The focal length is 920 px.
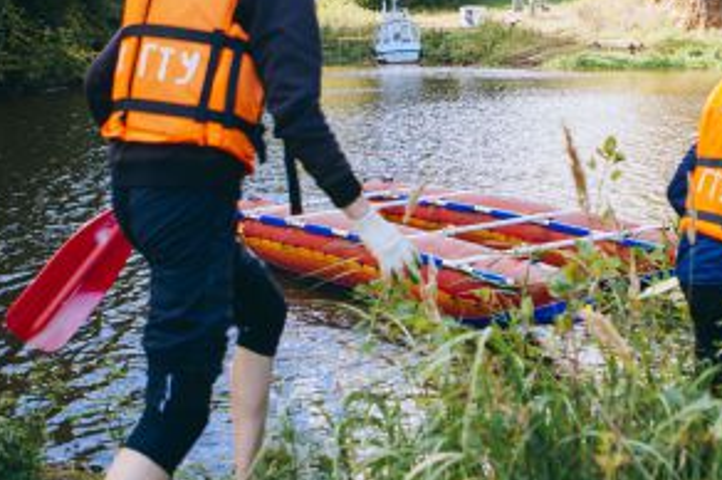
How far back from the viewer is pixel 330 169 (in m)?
2.87

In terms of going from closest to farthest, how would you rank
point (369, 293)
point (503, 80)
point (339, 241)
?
point (369, 293), point (339, 241), point (503, 80)

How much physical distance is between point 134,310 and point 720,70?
128 feet

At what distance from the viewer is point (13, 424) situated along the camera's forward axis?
14.1 feet

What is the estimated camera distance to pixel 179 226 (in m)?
2.98

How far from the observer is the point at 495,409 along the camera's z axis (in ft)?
8.28

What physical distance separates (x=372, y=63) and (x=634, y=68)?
743 inches

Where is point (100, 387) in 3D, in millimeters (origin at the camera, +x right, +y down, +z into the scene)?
(-2023, 1145, 7883)

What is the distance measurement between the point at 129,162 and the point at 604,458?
1737 mm

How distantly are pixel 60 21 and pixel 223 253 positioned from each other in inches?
1348

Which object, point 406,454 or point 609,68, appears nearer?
point 406,454

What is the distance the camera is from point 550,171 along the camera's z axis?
56.0 feet

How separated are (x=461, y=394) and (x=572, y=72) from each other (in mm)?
45029

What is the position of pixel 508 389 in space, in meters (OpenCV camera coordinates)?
(0.41, 0.42, 2.58)

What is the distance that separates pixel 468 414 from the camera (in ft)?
8.12

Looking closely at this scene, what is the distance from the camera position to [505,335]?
2998 mm

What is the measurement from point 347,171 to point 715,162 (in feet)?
6.12

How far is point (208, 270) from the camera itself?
9.87 feet

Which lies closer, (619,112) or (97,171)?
(97,171)

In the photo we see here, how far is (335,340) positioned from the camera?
8948 millimetres

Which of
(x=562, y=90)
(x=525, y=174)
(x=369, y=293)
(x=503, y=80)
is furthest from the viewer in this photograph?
(x=503, y=80)

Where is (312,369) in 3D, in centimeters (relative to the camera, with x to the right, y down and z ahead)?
(-38, 109, 813)
